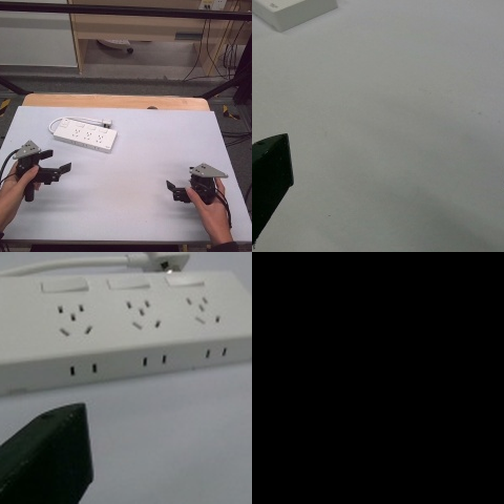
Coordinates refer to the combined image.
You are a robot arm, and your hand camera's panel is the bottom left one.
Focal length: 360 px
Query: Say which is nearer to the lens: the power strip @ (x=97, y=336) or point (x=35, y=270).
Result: the power strip @ (x=97, y=336)
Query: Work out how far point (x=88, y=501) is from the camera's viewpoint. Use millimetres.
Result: 175 millimetres
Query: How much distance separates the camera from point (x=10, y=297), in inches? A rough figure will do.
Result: 10 inches
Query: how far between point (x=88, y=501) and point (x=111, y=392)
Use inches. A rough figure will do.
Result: 3 inches
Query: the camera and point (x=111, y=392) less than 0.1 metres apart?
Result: no
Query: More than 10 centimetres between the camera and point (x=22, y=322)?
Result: yes
